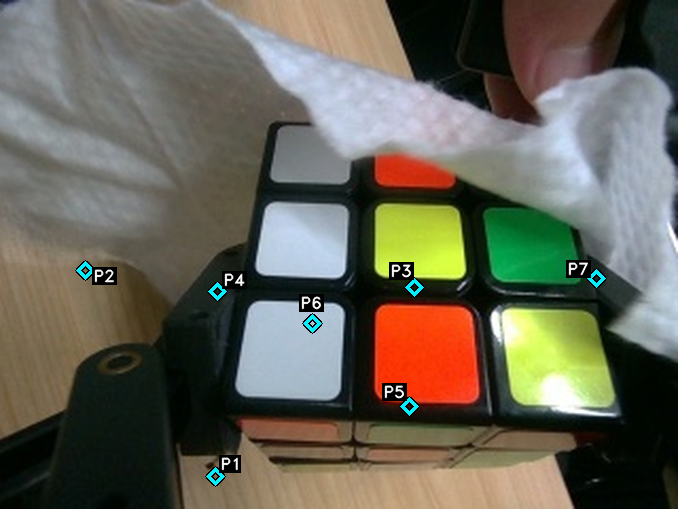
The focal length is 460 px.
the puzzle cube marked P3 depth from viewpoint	7.9 cm
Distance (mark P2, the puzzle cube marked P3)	11.1 cm
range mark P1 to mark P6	10.7 cm
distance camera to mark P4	7.9 cm
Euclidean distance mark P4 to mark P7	6.7 cm
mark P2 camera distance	14.3 cm
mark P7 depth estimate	8.1 cm
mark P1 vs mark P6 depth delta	7.8 cm
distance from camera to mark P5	6.8 cm
